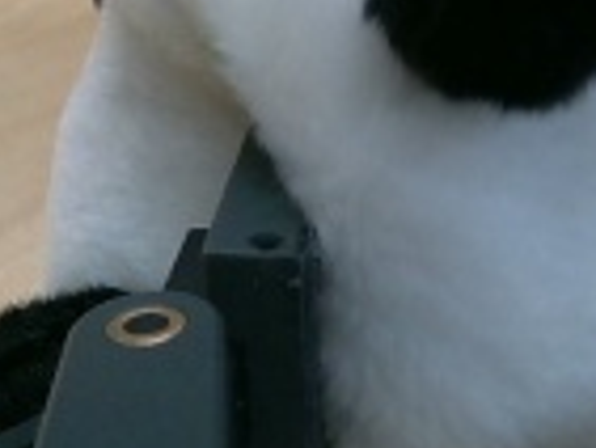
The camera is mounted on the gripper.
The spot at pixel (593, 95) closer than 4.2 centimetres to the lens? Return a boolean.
False
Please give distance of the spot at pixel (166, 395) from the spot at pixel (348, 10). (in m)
Estimated: 0.039 metres.
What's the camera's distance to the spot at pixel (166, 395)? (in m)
Around 0.068 metres.
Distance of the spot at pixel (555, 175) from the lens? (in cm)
Approximately 8.2 centimetres.
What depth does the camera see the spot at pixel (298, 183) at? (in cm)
Approximately 9.2 centimetres.
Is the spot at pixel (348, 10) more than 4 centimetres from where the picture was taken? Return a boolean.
True
